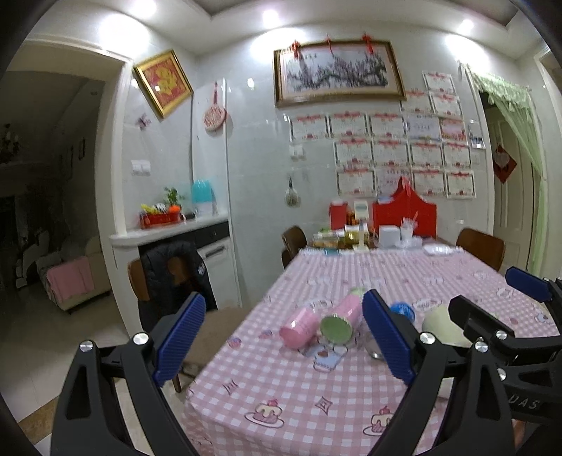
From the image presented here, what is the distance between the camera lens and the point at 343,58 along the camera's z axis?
1170mm

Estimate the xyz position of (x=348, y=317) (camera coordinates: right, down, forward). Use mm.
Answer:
(117, 148, 355)

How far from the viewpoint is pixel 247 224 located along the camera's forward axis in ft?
5.460

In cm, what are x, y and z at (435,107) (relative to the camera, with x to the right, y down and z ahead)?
(110.1, -91.6, 107.0)

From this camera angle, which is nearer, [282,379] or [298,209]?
[282,379]

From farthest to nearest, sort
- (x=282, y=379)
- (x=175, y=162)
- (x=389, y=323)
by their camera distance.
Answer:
(x=175, y=162)
(x=282, y=379)
(x=389, y=323)

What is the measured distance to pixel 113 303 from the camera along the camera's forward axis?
5.906ft

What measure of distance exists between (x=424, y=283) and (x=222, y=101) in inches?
71.21

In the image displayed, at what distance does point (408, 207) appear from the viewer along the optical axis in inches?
43.71

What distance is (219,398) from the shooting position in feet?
0.794

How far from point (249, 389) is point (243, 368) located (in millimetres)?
53

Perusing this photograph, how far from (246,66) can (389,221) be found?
1.646 metres

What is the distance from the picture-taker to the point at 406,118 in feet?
3.821

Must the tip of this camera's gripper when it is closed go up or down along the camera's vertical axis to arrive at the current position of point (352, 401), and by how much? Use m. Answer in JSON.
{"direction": "down", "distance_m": 0.200}

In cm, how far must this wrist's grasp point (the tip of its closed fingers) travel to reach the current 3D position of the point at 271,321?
36.9

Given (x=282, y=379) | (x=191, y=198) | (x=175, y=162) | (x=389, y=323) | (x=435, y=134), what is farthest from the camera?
(x=191, y=198)

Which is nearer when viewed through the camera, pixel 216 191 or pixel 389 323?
pixel 389 323

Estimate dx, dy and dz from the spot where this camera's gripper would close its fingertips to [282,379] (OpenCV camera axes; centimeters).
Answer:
(0.1, 19.5, 15.7)

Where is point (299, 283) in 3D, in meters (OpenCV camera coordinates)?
(0.054, 0.153, 0.668)

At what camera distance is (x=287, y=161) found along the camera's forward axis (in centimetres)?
148.0

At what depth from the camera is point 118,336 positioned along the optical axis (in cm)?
127.6

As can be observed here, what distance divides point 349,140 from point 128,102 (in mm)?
1529

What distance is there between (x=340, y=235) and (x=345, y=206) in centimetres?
26.0

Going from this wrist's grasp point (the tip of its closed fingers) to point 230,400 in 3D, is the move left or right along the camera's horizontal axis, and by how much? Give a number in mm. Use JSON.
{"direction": "left", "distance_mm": 76}

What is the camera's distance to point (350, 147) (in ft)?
4.377

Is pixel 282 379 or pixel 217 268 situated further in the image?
pixel 217 268

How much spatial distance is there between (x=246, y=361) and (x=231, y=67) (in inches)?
80.54
